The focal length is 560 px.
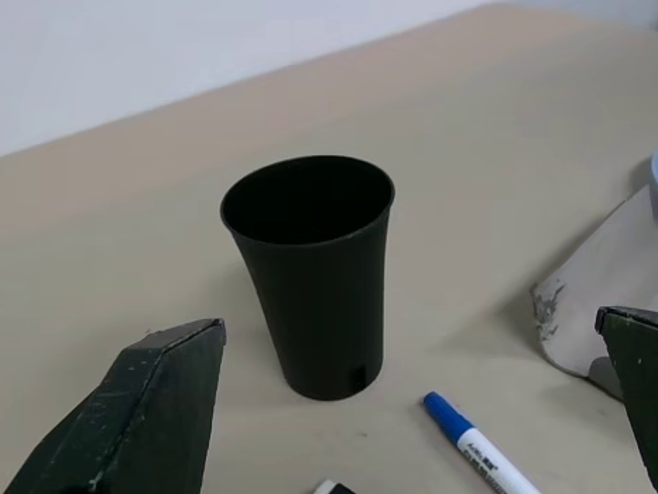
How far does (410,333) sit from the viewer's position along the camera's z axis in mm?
320

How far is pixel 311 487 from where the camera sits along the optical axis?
9.68 inches

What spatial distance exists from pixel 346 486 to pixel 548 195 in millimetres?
284

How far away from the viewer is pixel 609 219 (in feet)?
1.123

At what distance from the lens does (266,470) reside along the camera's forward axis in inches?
10.06

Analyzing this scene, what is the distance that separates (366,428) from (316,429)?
2.4 cm

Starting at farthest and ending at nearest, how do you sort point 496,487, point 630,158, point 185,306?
point 630,158
point 185,306
point 496,487

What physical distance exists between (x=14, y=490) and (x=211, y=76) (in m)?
0.695

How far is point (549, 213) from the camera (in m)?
0.405

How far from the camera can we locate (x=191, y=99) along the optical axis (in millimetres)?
654

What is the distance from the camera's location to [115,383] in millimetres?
73

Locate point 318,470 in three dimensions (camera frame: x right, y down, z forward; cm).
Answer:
(-0.5, 10.4, 25.3)

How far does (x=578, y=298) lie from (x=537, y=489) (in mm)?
112

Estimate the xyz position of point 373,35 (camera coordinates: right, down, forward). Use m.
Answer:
(0.065, -0.304, 0.810)

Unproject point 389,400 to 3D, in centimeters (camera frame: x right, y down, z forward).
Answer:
(3.1, 7.9, 28.2)

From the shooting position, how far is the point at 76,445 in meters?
0.064

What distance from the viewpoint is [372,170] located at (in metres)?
0.262

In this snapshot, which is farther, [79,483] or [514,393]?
[514,393]

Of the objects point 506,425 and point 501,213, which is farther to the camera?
point 501,213

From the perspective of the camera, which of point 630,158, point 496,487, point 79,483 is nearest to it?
point 79,483

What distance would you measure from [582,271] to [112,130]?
0.493 metres

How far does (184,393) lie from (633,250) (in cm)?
32.6

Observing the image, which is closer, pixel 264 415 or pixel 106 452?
pixel 106 452
